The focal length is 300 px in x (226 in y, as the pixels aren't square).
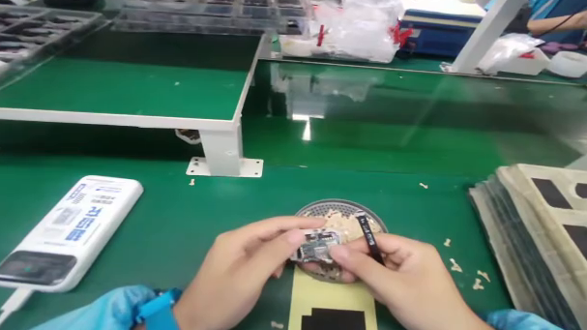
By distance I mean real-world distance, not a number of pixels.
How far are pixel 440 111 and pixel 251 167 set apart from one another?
24.03 inches

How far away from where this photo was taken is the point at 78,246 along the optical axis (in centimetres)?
32.8

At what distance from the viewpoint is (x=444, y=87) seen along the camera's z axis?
739 mm

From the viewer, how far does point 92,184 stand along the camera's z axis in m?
0.375

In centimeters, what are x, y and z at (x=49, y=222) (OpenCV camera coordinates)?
(-25.2, 7.7, 34.3)

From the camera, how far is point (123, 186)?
373 millimetres

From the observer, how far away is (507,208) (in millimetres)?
351

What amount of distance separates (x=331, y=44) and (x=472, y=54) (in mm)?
335

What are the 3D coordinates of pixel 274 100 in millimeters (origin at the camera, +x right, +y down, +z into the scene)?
(-51, -236, 808)

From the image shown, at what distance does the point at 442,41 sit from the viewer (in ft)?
2.363

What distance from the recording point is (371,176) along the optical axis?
0.457 meters

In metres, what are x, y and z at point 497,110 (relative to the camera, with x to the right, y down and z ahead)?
(0.478, -0.168, 0.664)

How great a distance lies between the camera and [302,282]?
1.115ft

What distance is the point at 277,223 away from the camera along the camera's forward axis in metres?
0.287

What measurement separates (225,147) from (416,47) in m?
0.648

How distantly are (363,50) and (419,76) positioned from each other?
0.196 metres
